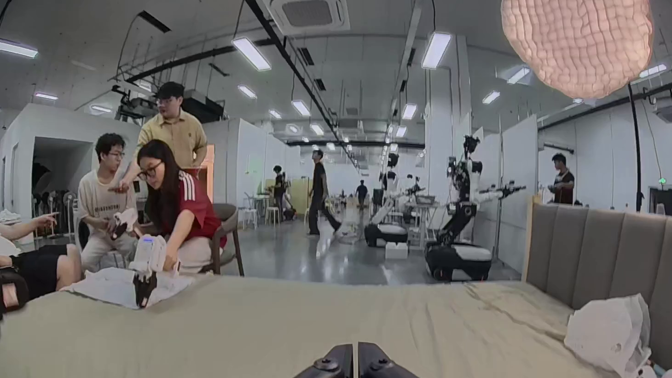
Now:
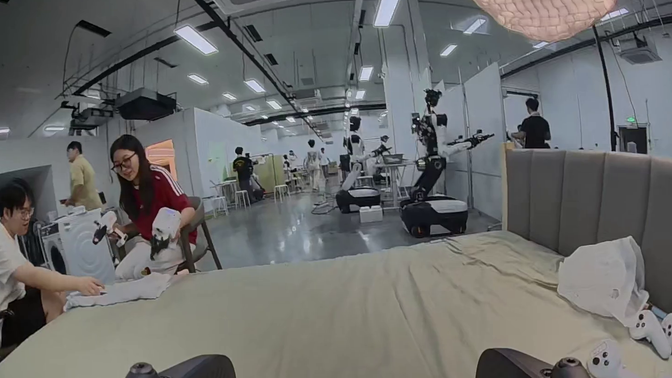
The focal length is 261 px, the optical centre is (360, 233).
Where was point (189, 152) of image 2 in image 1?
[229, 161]
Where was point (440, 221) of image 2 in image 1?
[463, 267]
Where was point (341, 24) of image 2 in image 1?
[390, 59]
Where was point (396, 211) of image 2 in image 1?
[421, 251]
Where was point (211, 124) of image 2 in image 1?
[254, 138]
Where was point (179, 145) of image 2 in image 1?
[219, 152]
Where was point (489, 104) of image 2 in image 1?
[525, 156]
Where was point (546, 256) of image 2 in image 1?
[559, 309]
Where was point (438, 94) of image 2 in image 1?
[476, 141]
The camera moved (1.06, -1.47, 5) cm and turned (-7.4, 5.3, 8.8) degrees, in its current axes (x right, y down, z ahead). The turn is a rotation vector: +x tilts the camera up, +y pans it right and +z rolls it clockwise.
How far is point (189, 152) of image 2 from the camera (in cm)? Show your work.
In image 1: (229, 161)
Lens distortion: too large to triangulate
Depth by eye ~ 554.3 cm
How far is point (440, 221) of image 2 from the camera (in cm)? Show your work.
In image 1: (463, 267)
Lens distortion: small
With the camera's turn undone = (463, 267) rotated by (7.4, -5.3, -8.8) degrees = (437, 219)
Disparity in x = 437 - 440 = -3 px, too small to triangulate
Depth by eye ~ 253.0 cm
